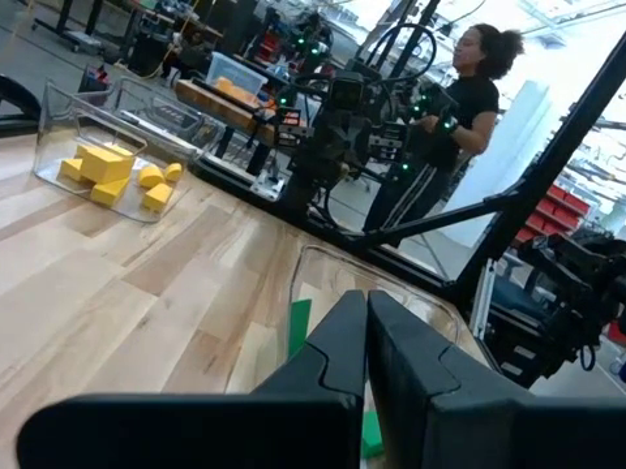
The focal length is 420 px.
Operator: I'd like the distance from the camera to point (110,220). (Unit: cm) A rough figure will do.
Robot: I'd estimate 47 cm.
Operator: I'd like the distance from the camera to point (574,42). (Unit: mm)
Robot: 4236 mm, roughly.
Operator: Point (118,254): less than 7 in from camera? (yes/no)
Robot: No.
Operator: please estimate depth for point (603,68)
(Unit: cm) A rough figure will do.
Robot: About 66 cm.
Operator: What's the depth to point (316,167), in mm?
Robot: 724 mm.
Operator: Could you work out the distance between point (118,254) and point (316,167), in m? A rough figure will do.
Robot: 0.39 m
